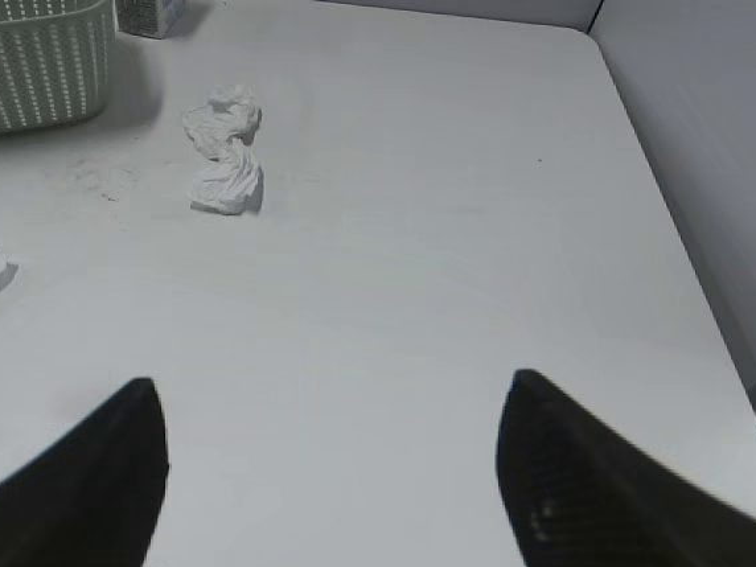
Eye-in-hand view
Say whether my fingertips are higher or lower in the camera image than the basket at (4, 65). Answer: lower
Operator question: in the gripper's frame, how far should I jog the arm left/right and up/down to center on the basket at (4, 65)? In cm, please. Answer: 20.4 cm to the left / 3.3 cm up
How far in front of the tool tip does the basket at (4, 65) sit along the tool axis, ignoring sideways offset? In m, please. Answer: 0.342 m
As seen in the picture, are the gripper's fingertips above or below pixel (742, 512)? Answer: above
